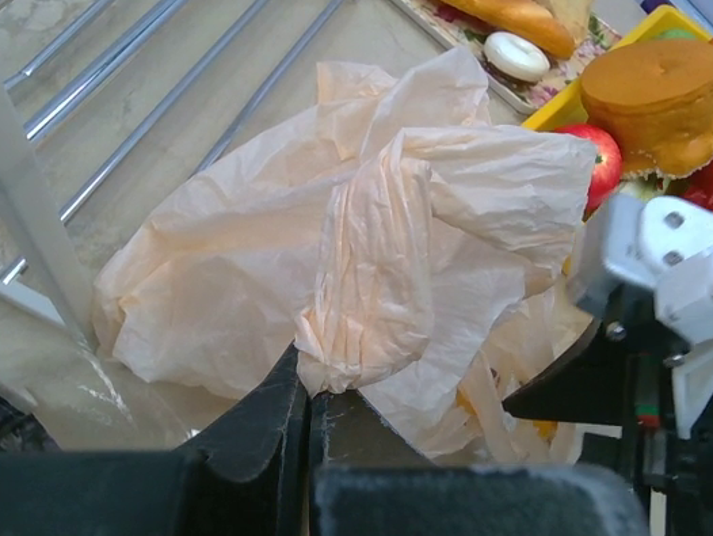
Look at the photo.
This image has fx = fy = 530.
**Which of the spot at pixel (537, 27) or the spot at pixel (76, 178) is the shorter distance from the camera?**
The spot at pixel (76, 178).

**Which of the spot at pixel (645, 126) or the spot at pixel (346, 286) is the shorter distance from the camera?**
The spot at pixel (346, 286).

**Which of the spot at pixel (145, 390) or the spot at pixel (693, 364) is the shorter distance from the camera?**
The spot at pixel (693, 364).

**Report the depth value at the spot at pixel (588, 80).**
Around 46.1 centimetres.

